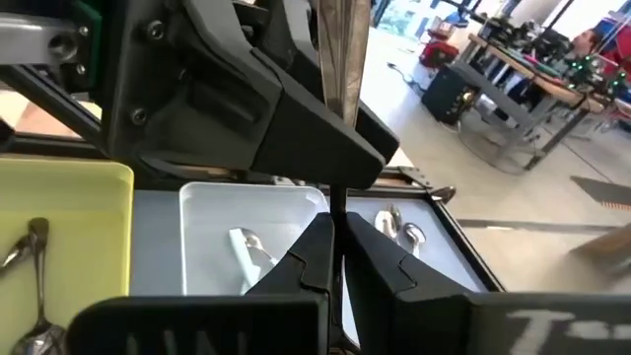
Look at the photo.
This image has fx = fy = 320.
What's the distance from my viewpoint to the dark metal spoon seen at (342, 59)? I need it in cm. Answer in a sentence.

The estimated depth of the dark metal spoon seen at (342, 59) from the camera is 9 centimetres.

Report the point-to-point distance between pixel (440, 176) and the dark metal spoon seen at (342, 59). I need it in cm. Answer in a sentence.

The segment joining pixel (440, 176) and the dark metal spoon seen at (342, 59) has a length of 272 centimetres.

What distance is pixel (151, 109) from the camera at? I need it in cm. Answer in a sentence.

The distance from the camera to pixel (151, 109) is 9 centimetres.

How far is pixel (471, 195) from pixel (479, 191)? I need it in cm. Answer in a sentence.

The estimated distance from pixel (479, 191) to pixel (471, 195) is 15 centimetres.

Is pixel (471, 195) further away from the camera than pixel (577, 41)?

nope

